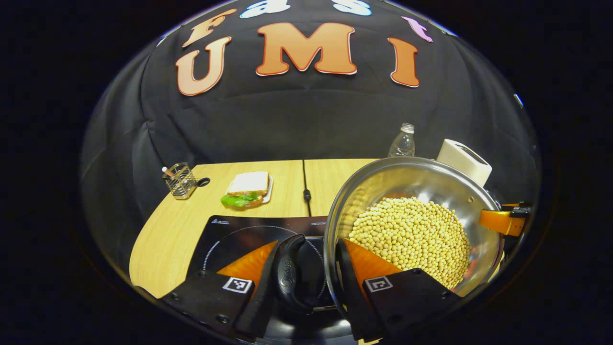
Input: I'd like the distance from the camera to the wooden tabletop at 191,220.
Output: 322 mm.
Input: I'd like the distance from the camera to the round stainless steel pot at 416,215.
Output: 172 mm.
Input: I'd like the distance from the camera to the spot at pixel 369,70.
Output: 386 mm.
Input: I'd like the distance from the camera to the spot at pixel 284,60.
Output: 371 mm.
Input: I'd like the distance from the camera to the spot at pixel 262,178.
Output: 425 mm.
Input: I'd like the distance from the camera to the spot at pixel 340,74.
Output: 406 mm.
